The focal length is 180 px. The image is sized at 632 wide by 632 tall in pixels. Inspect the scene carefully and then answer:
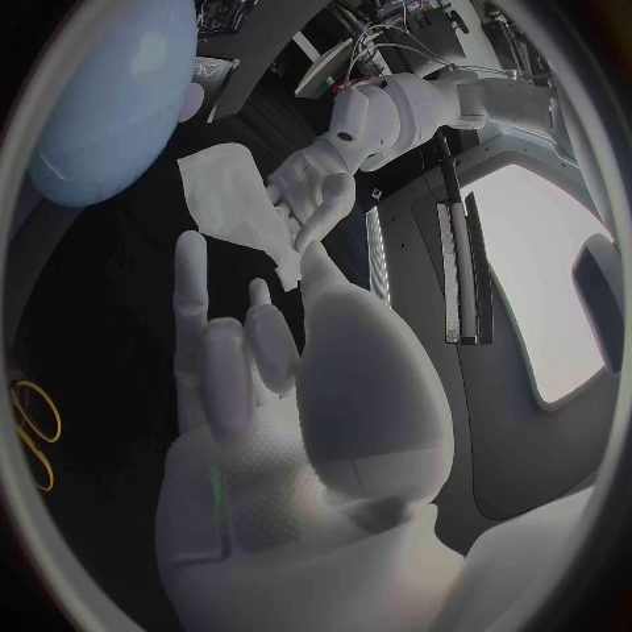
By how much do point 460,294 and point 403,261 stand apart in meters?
1.56

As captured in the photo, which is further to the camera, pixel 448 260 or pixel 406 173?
pixel 406 173

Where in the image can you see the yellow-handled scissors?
(37, 427)

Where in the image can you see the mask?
[225,196]

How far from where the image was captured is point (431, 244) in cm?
153.9

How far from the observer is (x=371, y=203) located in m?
2.57

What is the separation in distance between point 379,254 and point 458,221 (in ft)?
5.79

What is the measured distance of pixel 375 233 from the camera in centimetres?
227.3

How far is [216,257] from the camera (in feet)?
2.00

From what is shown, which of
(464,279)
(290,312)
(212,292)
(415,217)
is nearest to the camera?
(464,279)

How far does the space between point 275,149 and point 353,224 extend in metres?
1.23

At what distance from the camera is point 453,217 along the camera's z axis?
40.9 centimetres

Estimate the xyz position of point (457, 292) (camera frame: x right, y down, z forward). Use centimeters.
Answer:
(40.8, -5.1, 39.2)

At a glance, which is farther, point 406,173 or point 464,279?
point 406,173

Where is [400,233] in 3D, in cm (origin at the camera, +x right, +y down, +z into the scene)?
(111.0, -81.6, 193.6)

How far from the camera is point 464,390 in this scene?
0.92 meters

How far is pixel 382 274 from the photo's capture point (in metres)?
1.91

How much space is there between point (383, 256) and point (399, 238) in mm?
264

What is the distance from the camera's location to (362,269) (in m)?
1.89
